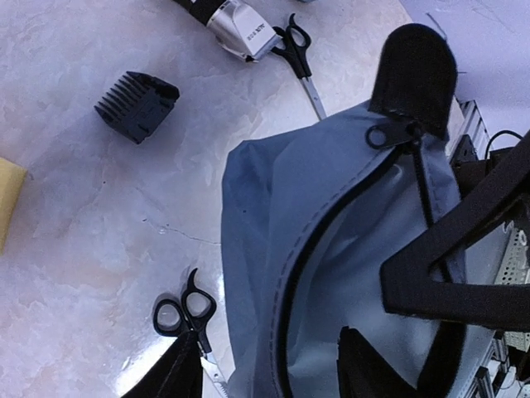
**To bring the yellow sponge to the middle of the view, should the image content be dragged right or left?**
Right

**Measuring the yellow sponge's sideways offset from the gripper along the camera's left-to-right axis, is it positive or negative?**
Negative

